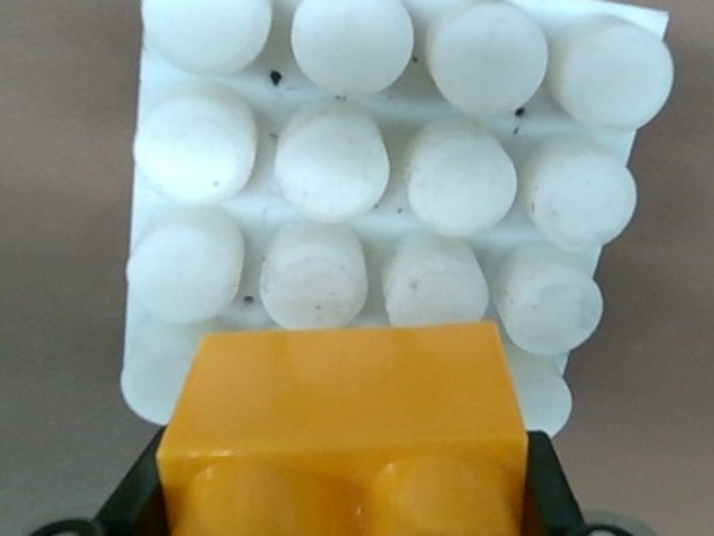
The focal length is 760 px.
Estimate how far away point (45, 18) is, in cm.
18.0
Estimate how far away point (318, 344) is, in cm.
15.3
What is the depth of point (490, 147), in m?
0.18
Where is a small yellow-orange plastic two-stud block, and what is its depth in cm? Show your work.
Location: (328, 455)
Edges: (162, 478), (523, 478)
Size in pixels = 523 − 162 = 361 px
Actual size ≈ 6.1 cm
Distance = focal length × actual size / size in pixels = 760 × 6.1 / 361 = 12.8 cm
